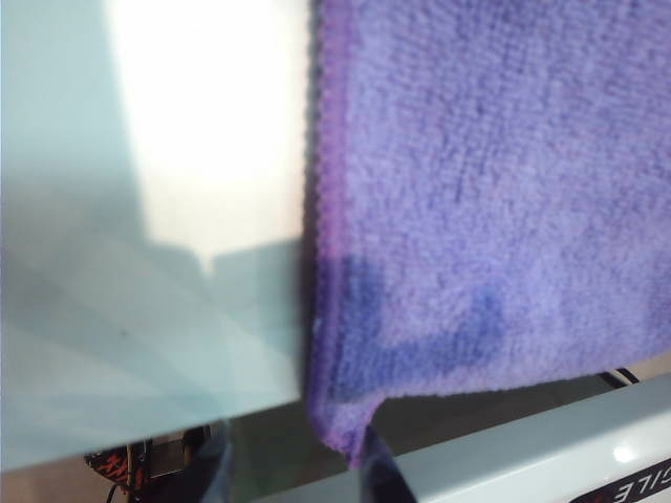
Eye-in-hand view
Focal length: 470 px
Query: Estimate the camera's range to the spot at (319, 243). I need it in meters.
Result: 0.086 meters.
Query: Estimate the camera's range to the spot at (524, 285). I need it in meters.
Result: 0.114 meters.
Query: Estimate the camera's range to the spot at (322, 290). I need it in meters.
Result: 0.089 meters.
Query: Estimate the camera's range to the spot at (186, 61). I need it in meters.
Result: 0.067 meters.
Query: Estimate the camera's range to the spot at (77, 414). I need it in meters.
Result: 0.087 meters.
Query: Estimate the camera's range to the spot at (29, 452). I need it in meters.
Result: 0.087 meters.
